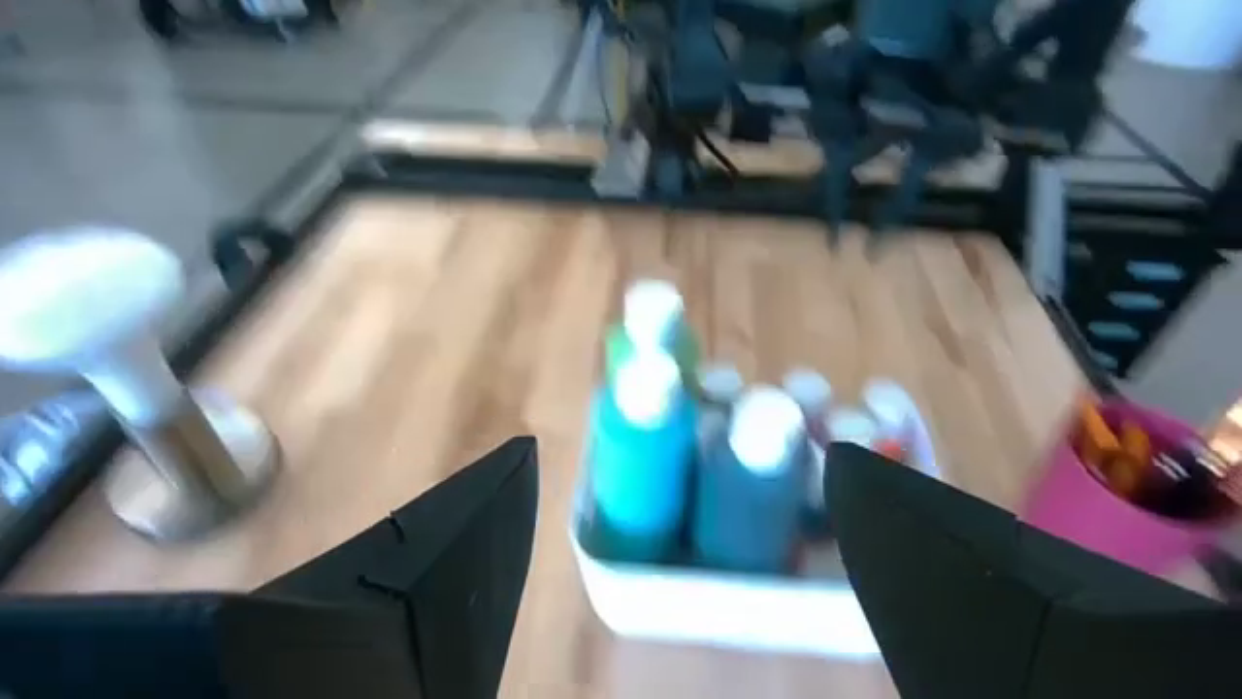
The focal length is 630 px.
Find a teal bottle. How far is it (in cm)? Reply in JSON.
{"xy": [645, 408], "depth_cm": 27.2}
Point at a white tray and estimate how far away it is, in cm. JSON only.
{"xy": [662, 602], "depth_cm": 31.8}
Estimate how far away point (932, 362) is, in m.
0.529
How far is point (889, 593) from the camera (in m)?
0.086
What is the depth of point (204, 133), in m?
2.722
